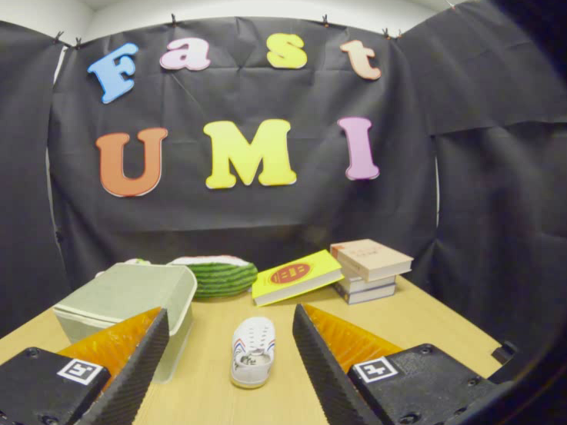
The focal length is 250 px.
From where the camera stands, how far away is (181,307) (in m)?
0.377

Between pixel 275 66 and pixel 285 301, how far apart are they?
3.557 feet

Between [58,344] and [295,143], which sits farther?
[295,143]

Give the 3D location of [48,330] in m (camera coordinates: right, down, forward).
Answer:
(-0.534, 0.344, 0.315)

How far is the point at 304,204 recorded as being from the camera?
0.983 metres

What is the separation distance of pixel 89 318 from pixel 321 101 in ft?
3.725

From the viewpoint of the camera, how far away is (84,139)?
0.809 meters

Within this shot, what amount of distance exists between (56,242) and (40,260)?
142 millimetres

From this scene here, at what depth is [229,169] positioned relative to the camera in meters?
0.935

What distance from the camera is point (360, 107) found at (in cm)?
99.9

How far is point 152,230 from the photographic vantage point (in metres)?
0.891

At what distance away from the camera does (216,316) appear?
22.89 inches

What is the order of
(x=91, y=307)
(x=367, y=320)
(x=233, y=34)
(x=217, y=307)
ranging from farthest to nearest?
(x=233, y=34) > (x=217, y=307) > (x=367, y=320) > (x=91, y=307)

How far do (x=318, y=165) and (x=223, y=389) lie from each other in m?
0.908

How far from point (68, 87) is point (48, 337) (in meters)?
1.305

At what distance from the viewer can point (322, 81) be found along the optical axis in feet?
3.197

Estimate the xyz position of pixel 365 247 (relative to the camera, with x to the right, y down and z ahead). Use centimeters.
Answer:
(29.1, 13.8, 82.2)

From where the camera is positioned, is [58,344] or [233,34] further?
[233,34]

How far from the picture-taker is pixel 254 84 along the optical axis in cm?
92.9

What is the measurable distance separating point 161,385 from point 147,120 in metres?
1.058

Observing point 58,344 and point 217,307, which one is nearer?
point 58,344

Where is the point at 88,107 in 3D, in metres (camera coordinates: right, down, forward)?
(-0.888, -0.588, 0.799)

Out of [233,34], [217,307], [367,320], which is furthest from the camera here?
[233,34]
